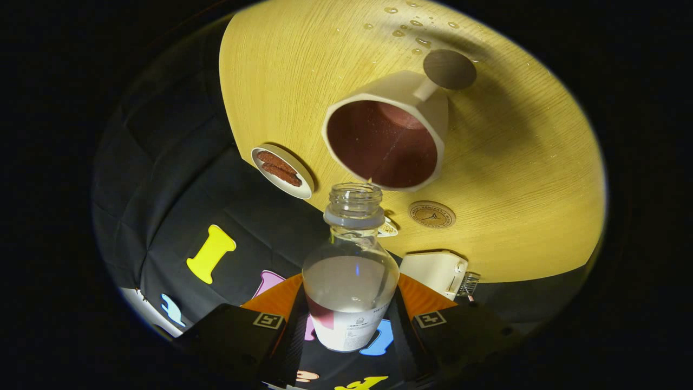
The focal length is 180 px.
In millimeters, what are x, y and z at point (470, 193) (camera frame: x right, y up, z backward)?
(180, 15, -222)

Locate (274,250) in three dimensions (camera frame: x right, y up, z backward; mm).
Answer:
(-301, -218, -630)

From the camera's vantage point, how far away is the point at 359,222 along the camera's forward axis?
0.087m

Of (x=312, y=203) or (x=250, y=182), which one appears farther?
(x=250, y=182)

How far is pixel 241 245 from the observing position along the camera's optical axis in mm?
606

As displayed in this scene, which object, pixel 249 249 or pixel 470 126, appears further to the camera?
pixel 249 249

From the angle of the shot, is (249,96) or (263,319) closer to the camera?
(263,319)

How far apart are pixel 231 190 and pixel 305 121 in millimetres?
634

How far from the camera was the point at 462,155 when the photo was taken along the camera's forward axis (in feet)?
0.574

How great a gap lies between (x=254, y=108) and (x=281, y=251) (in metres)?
0.577

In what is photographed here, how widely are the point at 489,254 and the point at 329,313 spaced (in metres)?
0.463

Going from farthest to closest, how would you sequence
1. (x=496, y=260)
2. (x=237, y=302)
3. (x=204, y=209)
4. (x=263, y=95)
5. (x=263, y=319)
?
(x=204, y=209) → (x=237, y=302) → (x=496, y=260) → (x=263, y=95) → (x=263, y=319)

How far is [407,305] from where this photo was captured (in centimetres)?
8.3

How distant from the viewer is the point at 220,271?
0.541 meters

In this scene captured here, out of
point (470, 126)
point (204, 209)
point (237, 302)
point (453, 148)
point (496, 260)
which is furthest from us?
point (204, 209)

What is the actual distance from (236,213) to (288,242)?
0.272 meters

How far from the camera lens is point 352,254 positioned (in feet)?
0.304

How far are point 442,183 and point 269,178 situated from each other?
477mm

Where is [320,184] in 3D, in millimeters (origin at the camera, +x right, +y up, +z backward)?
(-78, 54, -459)

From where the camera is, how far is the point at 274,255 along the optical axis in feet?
2.045

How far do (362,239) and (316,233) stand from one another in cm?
62.7

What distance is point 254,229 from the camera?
64.1cm

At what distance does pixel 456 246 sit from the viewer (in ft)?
1.271
